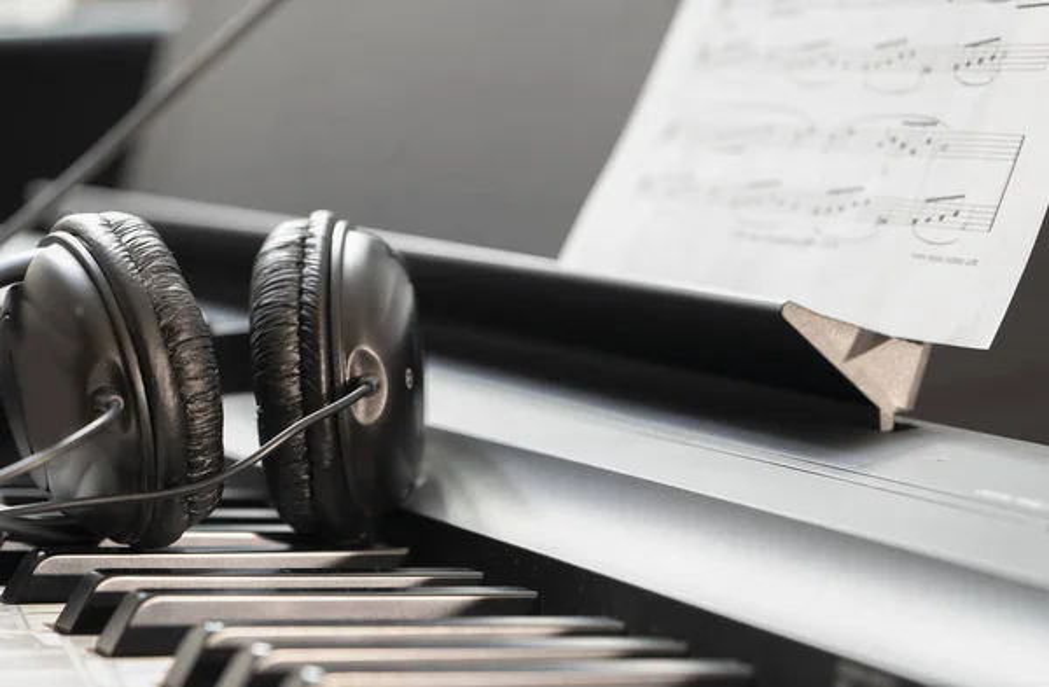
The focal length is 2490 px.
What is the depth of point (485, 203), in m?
0.768
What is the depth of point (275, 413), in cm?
55.4
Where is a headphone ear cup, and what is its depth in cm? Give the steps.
Position in the image: (161, 367)
Edges: (130, 217), (196, 521)
Apparent size = √((196 - 130)² + (521 - 217)²) = 311 px
True size ≈ 6.6 cm
Distance = focal length · true size / apparent size = 2490 · 6.6 / 311 = 52.8 cm
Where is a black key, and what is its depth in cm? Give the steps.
Position in the image: (291, 609)
Edges: (105, 626), (535, 595)
Apparent size = √((535 - 105)² + (626 - 595)²) = 431 px
True size ≈ 8.7 cm
Distance = focal length · true size / apparent size = 2490 · 8.7 / 431 = 50.3 cm
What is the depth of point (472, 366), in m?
0.686
